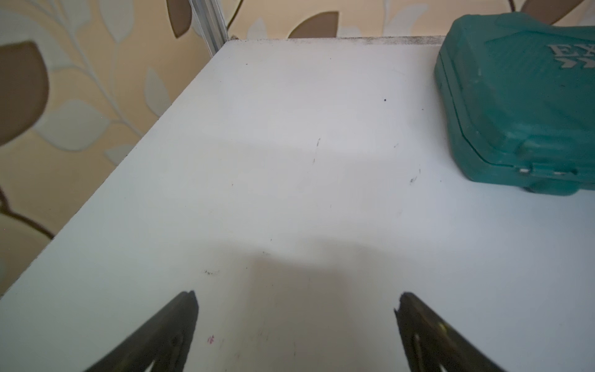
The distance separating the green tool case at 514,106 and the point at 59,148 is roughly 43.3 cm.
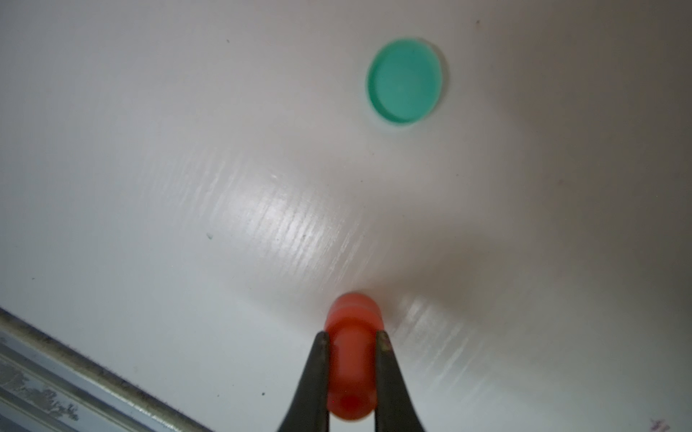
The distance separating the point at 296,318 and the teal cap at 406,80 is roughly 10.5 cm.
